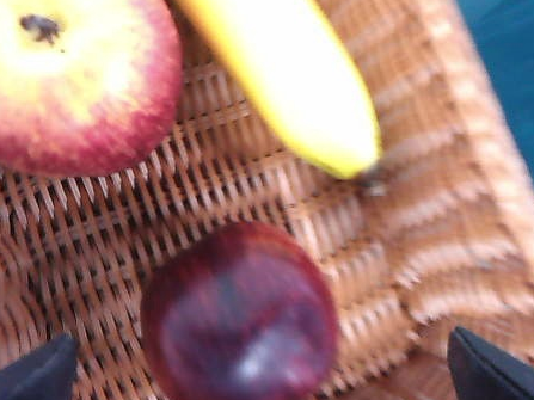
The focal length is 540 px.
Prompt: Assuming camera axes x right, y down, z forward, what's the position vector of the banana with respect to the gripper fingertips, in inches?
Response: (-0.1, -3.4, 2.1)

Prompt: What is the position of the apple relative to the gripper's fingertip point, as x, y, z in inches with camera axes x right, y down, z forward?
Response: (-2.2, -2.9, 0.8)

